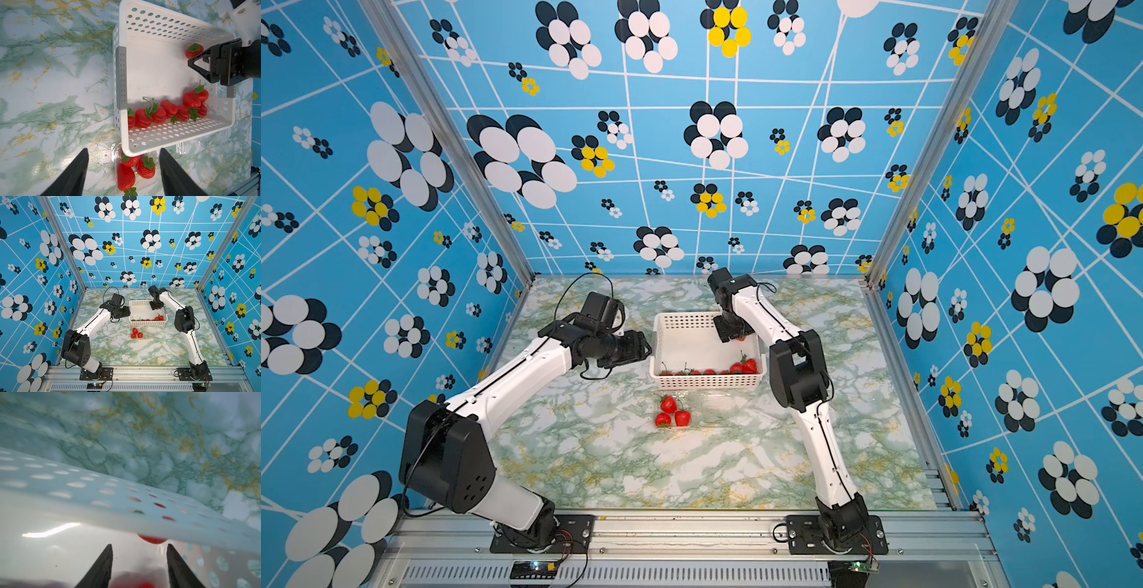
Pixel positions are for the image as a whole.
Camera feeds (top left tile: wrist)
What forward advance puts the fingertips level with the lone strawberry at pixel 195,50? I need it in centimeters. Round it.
Roughly 23 centimeters.

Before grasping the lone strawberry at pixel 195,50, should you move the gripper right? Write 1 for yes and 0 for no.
1

